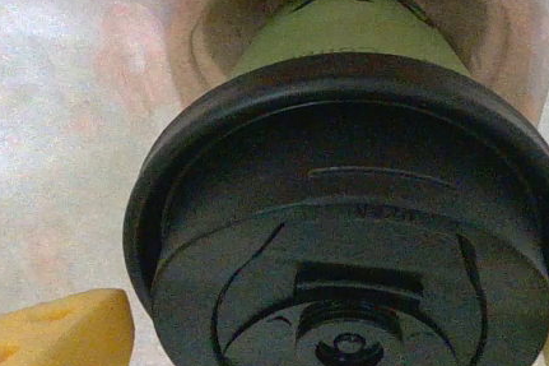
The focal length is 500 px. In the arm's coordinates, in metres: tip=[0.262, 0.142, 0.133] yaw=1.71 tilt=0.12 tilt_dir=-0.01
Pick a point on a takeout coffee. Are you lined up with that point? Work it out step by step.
Takeout coffee: pixel (353, 251)
Where the gripper would land: (338, 315)
Gap right in the picture ≈ 0.003 m
Gap up in the picture ≈ 0.021 m
Picture right, in the arm's axes = (cos(yaw), sin(yaw)) = (cos(1.71), sin(1.71)) = (-0.139, 0.990)
Picture up, in the arm's axes = (-sin(yaw), cos(yaw)) = (-0.990, -0.139)
Move = gap right × picture right + gap up × picture up = 0.003 × (-0.139, 0.990) + 0.021 × (-0.990, -0.139) = (-0.021, 0.000) m
Goal = tip + move = (0.262, 0.142) + (-0.021, 0.000) = (0.241, 0.142) m
Distance to move = √((-0.021)² + 0.000²) = 0.021 m
Lined up (within 0.02 m)? 0.021 ≥ 0.02, so no
